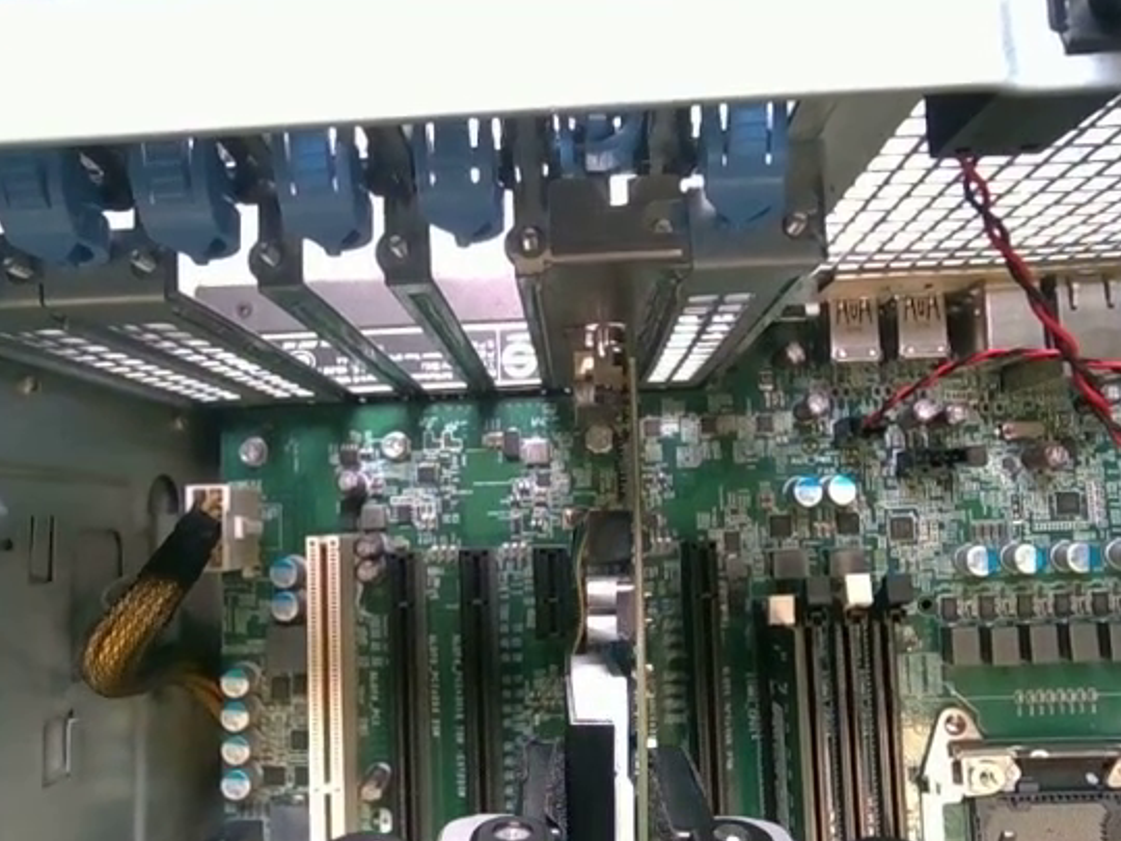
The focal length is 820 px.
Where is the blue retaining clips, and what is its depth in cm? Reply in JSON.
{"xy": [322, 177], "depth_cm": 11.3}
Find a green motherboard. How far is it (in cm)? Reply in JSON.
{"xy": [870, 472], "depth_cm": 22.8}
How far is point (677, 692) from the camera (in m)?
0.23
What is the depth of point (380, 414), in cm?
23.5
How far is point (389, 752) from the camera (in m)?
0.23
